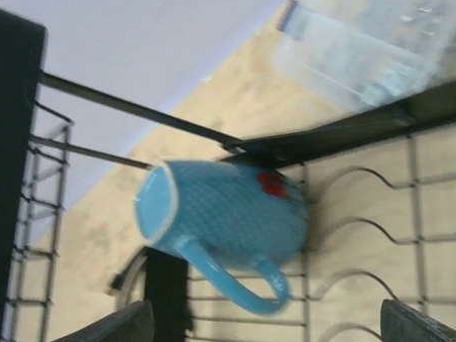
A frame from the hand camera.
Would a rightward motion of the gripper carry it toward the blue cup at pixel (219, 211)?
No.
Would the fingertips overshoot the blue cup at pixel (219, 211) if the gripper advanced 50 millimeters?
No.
